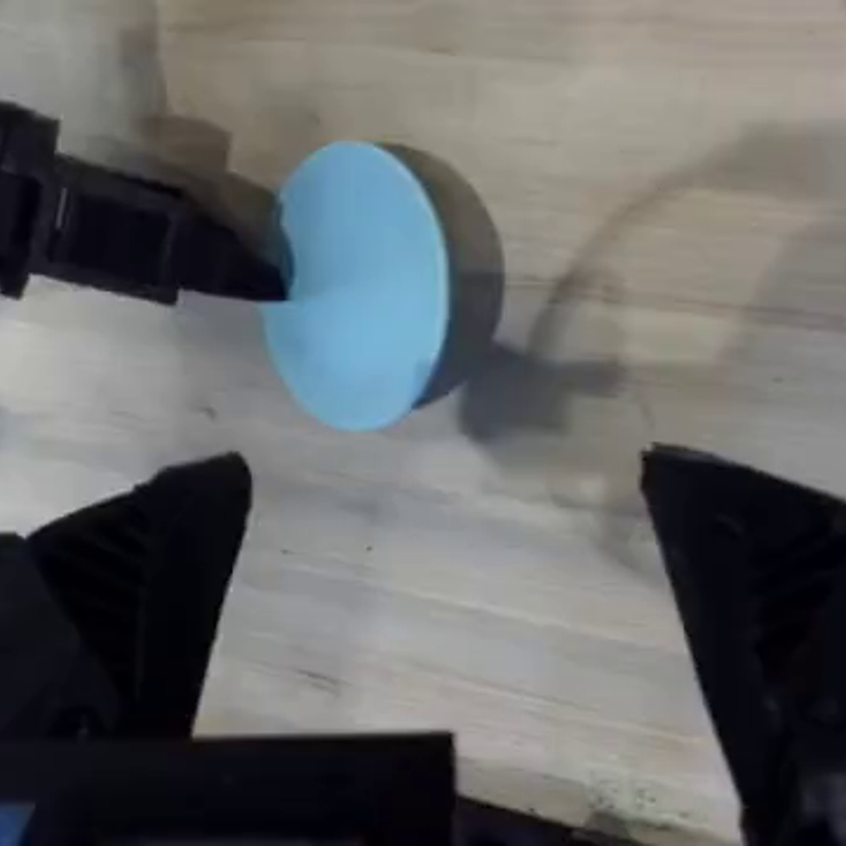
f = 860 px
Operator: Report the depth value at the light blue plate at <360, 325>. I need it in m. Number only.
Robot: 0.347
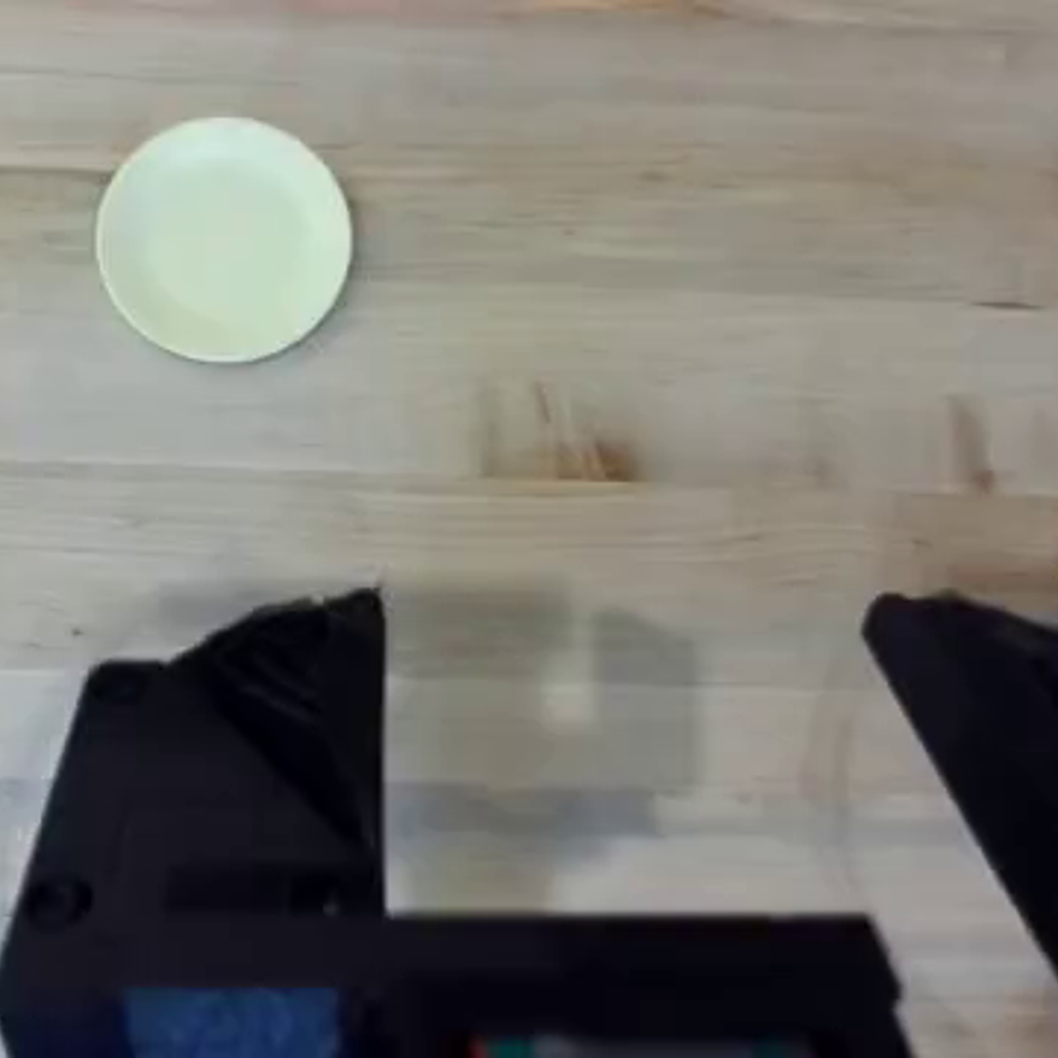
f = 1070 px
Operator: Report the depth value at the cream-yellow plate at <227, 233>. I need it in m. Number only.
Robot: 0.489
